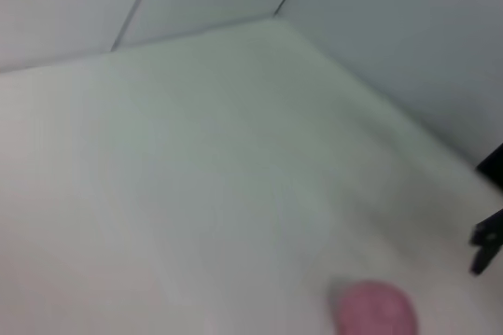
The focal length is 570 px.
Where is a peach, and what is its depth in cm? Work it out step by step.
Position in the image: (375, 310)
Edges: (335, 307), (412, 307)
Size in pixels = 412 − 335 = 77 px
True size ≈ 5.9 cm
Depth = focal length × true size / size in pixels = 570 × 5.9 / 77 = 43.7 cm
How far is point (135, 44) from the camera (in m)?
0.630
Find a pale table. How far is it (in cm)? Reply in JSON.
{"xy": [140, 166], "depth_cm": 49.2}
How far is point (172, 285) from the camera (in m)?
0.415
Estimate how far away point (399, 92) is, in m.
0.851
